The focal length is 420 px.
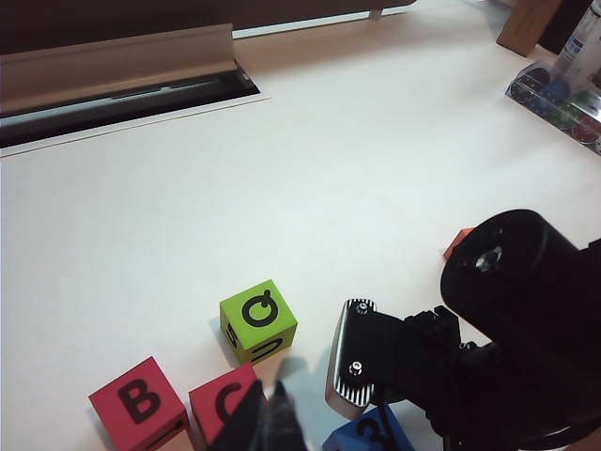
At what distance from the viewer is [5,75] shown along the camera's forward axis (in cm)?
53.3

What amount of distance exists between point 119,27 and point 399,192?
442 millimetres

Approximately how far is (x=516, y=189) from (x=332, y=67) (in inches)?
13.80

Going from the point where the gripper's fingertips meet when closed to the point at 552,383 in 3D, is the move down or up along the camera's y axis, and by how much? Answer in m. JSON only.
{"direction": "down", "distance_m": 0.038}

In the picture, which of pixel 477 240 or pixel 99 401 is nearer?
pixel 477 240

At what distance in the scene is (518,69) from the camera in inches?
31.60

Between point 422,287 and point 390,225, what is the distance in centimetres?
8.7

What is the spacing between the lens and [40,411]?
34.6 centimetres

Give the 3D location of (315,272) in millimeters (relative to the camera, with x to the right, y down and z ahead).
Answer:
(8, 49, 464)

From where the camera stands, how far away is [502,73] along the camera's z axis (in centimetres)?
78.4

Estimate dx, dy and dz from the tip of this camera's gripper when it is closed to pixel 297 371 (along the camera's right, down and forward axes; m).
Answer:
(-0.001, 0.096, 0.300)

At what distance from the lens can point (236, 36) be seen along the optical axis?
72.7 centimetres

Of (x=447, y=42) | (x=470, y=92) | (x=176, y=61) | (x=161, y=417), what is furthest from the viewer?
(x=447, y=42)

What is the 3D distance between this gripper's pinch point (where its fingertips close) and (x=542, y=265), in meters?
0.14

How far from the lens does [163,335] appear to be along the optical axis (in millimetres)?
397

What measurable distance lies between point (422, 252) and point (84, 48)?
50.6 centimetres

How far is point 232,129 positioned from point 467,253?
1.425 feet

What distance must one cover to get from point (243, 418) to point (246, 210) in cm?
42.7

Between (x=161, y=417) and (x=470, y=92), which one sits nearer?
(x=161, y=417)

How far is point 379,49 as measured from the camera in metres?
0.77

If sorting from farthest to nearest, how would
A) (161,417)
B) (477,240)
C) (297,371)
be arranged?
(297,371) → (161,417) → (477,240)

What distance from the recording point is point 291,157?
569 mm

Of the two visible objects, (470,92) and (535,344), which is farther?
(470,92)

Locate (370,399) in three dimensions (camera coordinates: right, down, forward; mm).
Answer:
(34, 96, 238)

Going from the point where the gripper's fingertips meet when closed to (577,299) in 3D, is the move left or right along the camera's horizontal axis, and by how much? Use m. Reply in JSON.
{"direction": "right", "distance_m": 0.122}

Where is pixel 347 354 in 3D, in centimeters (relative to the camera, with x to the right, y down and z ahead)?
(2.3, 7.4, 24.8)

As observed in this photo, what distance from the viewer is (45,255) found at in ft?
1.41
